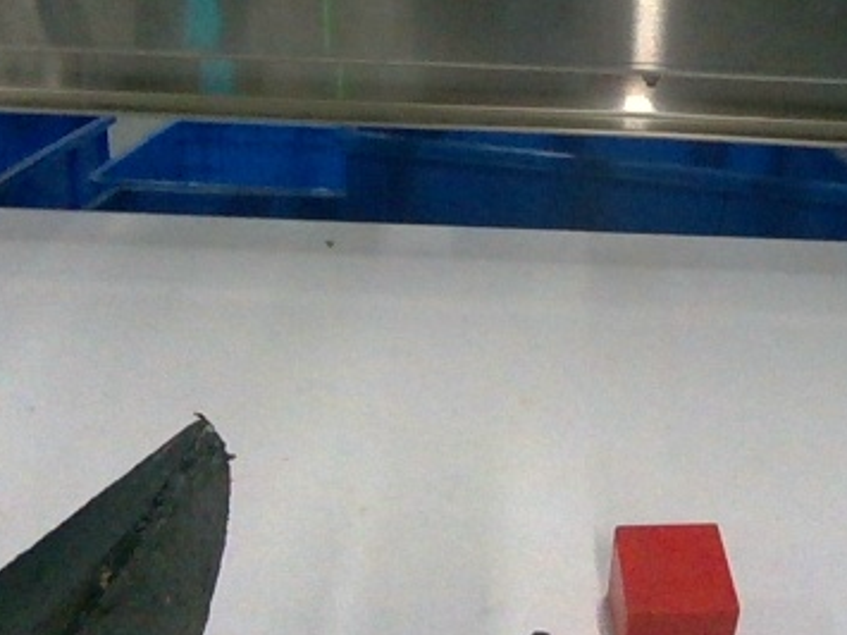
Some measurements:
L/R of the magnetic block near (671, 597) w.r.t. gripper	Right.
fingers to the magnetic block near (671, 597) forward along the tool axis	12.5 cm.
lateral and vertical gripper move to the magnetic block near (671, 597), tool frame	Right 3.0 cm / down 17.3 cm.
